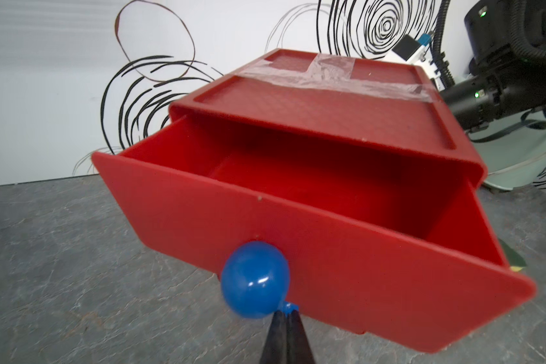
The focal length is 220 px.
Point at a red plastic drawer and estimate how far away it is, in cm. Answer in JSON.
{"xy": [313, 249], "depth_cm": 9.6}
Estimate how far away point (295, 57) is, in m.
0.25
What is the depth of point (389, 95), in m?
0.18
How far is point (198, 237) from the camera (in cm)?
12.1
